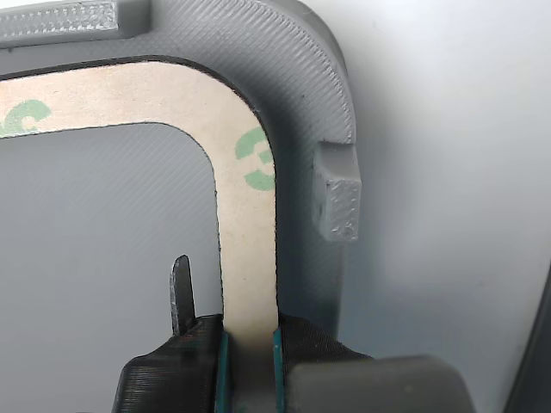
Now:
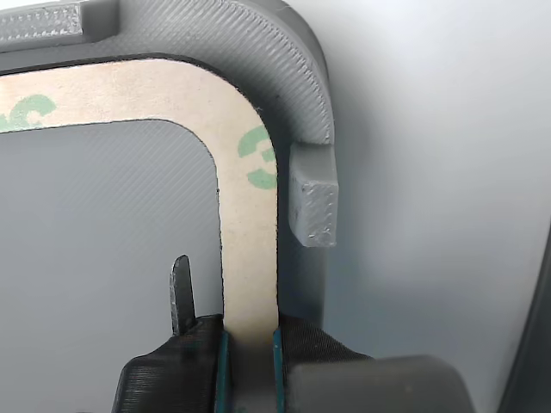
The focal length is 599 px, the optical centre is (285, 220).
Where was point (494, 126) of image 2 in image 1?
[506, 132]
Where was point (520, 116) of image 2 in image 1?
[531, 123]
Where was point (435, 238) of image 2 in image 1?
[446, 241]
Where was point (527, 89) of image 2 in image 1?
[538, 97]
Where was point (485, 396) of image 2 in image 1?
[491, 398]
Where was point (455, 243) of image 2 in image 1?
[465, 246]
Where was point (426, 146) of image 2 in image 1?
[440, 151]
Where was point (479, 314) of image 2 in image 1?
[488, 317]
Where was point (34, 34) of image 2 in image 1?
[70, 28]
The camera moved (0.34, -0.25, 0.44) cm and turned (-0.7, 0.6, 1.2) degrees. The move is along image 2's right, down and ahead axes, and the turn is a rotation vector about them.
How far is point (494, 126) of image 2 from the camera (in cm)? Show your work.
In image 1: (506, 132)
Lens distortion: too large to triangulate
Depth by eye ≈ 17.5 cm
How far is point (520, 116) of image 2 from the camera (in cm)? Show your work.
In image 1: (531, 123)
Lens distortion: too large to triangulate
Depth by eye ≈ 17.3 cm
